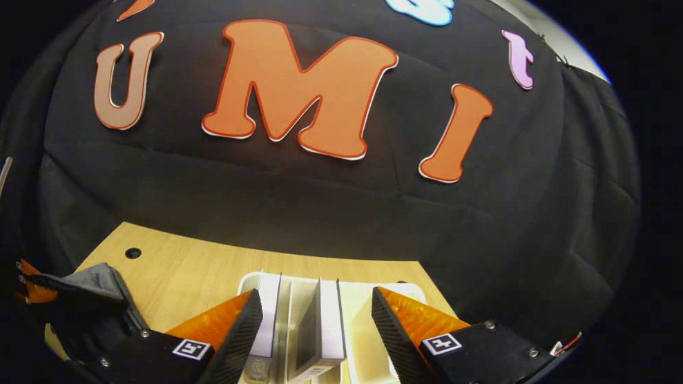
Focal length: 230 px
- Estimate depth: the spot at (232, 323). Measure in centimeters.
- about 9 centimeters
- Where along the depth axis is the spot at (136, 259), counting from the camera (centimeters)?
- about 40 centimeters
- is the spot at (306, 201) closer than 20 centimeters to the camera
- no
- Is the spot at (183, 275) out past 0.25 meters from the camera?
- yes
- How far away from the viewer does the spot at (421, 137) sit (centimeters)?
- about 52 centimeters
